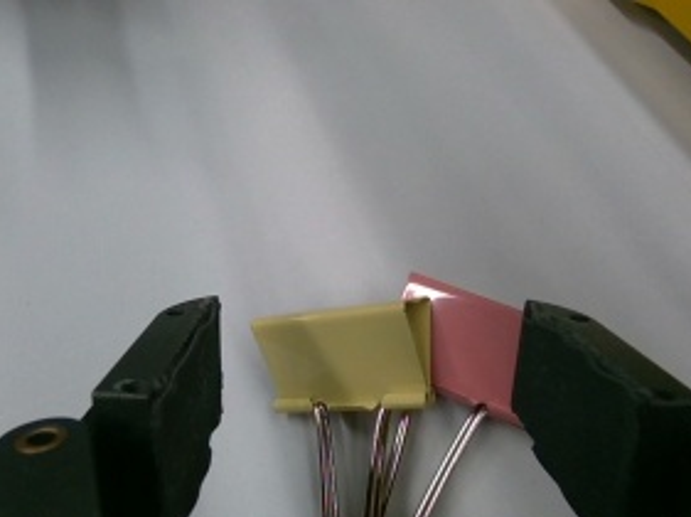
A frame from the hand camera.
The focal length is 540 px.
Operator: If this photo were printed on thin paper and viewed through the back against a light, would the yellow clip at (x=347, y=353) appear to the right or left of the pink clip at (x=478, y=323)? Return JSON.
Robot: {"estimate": "right"}
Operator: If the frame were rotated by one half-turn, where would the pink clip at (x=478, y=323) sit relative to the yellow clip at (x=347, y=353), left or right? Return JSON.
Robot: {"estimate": "left"}
